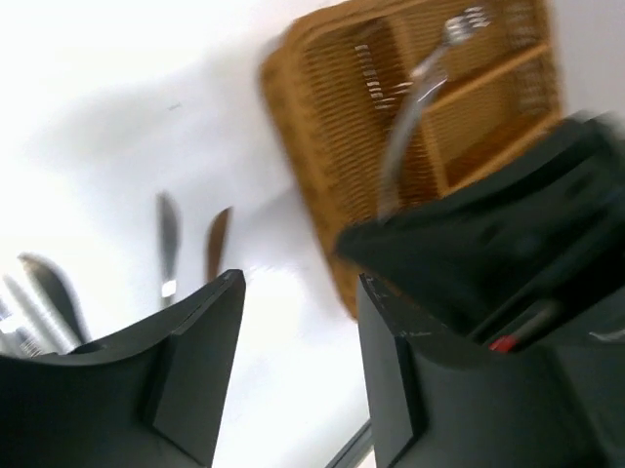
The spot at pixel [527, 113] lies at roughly 20.2 in from the camera.
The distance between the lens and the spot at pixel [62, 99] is 9.3 in.
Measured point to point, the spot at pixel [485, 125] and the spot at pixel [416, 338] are 19.3 in apart.
